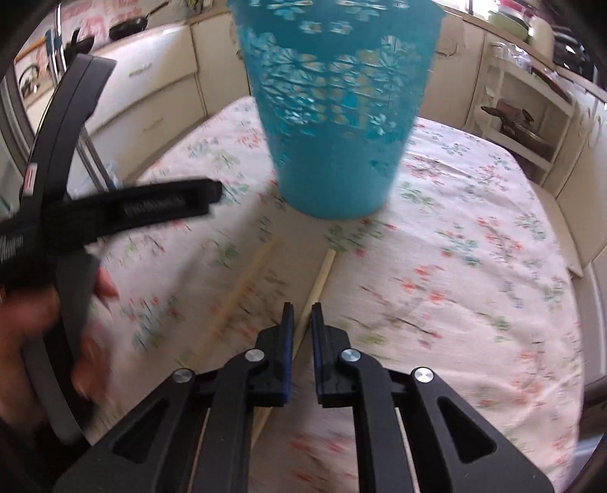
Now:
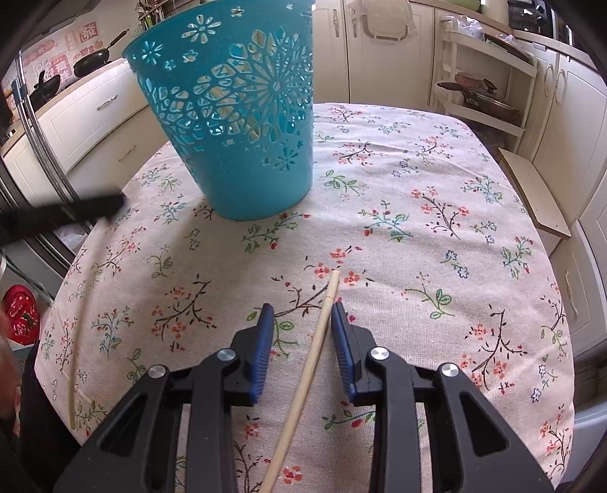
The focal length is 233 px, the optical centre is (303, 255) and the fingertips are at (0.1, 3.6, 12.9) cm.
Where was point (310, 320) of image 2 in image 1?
[402, 335]
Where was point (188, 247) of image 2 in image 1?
[257, 237]
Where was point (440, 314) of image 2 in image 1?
[502, 339]
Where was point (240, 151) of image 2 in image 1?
[356, 148]
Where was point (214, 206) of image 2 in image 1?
[286, 196]
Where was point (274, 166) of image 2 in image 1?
[378, 170]
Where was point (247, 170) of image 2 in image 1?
[354, 168]
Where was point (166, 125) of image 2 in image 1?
[269, 93]
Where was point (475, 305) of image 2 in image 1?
[525, 333]
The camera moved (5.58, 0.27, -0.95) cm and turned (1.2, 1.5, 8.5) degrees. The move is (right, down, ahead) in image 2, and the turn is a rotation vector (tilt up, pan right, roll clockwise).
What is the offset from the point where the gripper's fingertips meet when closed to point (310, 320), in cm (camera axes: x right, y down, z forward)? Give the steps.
Same point in image 1: (402, 335)
Lens distortion: too large to triangulate
Estimated depth ~ 12.9 cm
Right of the camera = (x - centre x) * depth / focal length = (310 - 303) * 12.9 / 233 = 0.4 cm
Down from the camera = (y - centre y) * depth / focal length = (320 - 255) * 12.9 / 233 = 3.6 cm
From the fingertips = (right, down, depth) - fingertips = (0.4, 3.6, 12.9) - (0.1, 3.6, 12.9) = (0.3, 0.0, 0.0) cm
If I closed now, would that point be between the fingertips? yes
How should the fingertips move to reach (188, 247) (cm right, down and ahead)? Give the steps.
Same point in image 1: (257, 237)
Lens distortion: too large to triangulate
Estimated depth ~ 17.5 cm
Right of the camera ~ -9.4 cm
Down from the camera ~ -0.7 cm
From the fingertips = (right, down, depth) - fingertips = (-9.4, -0.7, 17.5) - (0.1, 3.6, 12.9) = (-9.5, -4.3, 4.6) cm
If I closed now, would that point be between the fingertips? no
